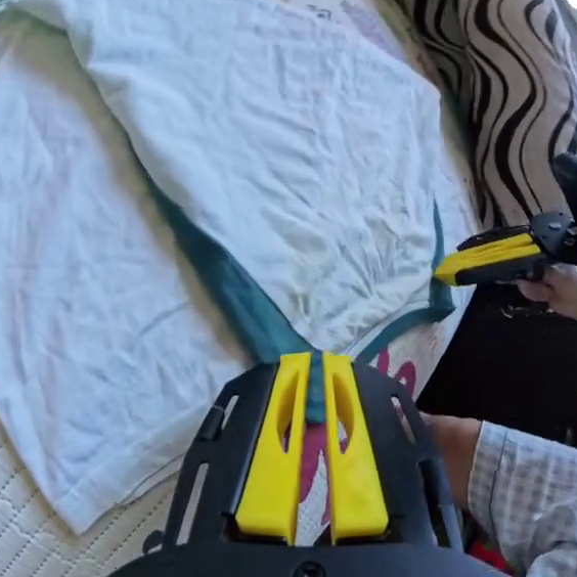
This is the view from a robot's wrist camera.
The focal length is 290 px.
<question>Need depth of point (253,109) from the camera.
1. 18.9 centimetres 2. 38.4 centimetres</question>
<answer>1</answer>
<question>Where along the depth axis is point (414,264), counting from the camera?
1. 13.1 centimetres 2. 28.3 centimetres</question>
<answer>2</answer>
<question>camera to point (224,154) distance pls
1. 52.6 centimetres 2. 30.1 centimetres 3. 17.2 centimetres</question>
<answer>3</answer>
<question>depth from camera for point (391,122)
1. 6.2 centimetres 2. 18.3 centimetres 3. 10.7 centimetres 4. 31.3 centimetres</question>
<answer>4</answer>
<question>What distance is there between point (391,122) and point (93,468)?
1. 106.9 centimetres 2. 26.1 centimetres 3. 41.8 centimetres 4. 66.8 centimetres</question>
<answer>3</answer>
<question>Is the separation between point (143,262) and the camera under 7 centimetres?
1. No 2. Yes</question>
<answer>1</answer>
